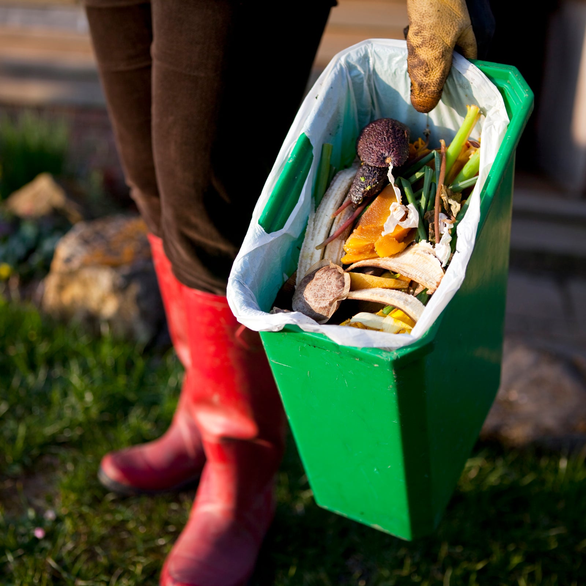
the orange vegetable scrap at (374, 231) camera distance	1.01 meters
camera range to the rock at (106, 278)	1.82 meters
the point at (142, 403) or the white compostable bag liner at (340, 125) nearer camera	the white compostable bag liner at (340, 125)
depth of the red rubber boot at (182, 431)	1.47 meters
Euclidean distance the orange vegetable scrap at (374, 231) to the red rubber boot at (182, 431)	0.60 meters
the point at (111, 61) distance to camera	1.18 meters
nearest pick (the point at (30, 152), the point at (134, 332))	the point at (134, 332)
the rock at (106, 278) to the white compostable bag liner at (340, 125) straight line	0.86 meters
